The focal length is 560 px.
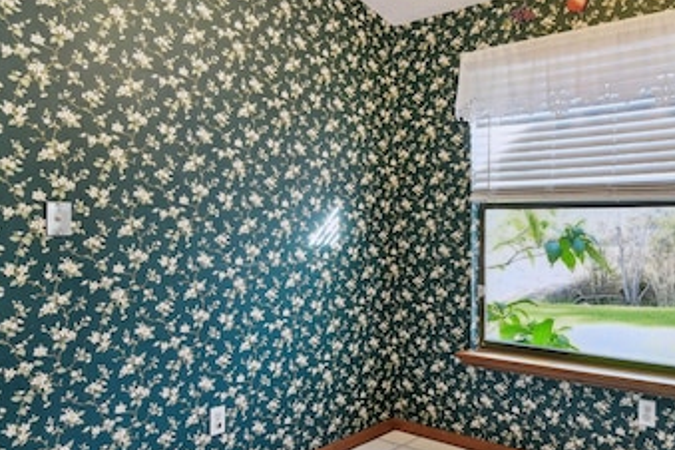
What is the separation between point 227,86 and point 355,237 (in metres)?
1.11

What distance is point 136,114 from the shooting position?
2.47 m

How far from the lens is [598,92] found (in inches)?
103

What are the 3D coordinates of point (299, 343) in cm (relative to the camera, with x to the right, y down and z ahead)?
(-18, 63, 305)

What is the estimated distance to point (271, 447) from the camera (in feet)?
9.55

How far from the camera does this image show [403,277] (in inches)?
137

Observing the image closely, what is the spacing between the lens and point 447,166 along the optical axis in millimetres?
3244

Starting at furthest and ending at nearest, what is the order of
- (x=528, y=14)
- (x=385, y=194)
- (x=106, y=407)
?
(x=385, y=194) → (x=528, y=14) → (x=106, y=407)

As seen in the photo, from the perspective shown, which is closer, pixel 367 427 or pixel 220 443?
pixel 220 443

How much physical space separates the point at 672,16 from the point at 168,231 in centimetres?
245

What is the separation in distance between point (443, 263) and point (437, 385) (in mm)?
722

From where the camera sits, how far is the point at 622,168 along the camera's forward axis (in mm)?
2553

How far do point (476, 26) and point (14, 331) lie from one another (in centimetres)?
262

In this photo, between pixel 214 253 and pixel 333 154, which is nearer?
pixel 214 253

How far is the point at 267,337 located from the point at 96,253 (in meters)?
0.92

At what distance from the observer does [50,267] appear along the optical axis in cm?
224

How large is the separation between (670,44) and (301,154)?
74.1 inches

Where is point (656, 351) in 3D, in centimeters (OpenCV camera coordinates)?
(154, 61, 250)

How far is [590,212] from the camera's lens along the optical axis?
2.77m

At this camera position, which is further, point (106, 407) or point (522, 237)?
point (522, 237)

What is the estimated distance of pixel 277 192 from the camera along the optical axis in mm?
2962

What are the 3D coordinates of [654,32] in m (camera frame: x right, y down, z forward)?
(1.48, -0.90, 2.44)

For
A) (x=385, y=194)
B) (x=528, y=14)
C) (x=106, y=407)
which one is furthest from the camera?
(x=385, y=194)
